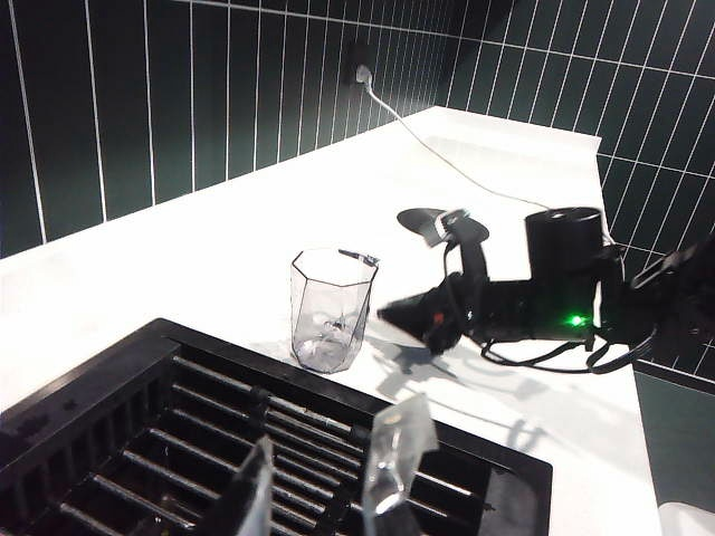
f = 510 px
(1) For this photo, is the spot at (432, 185) or the spot at (269, 92) closer to the camera?
Solution: Going with the spot at (269, 92).
(2) closest to cam between the spot at (170, 66) and the spot at (450, 94)?
Solution: It's the spot at (170, 66).
(3) If you measured straight from the spot at (685, 267) to the spot at (432, 185) with a ruler, what would you get?
Solution: roughly 79.4 cm
(4) Report the depth value at the spot at (223, 200).
Solution: Around 76.6 cm.
(5) What is the distance between the camera and the spot at (685, 267)?
Solution: About 37.4 cm.
(6) Checking: how far is the spot at (264, 56) from my camera right now?
Solution: About 78.7 cm.
(7) Distance, the spot at (450, 94) to the spot at (170, 66)?
Solution: Close to 148.5 cm.
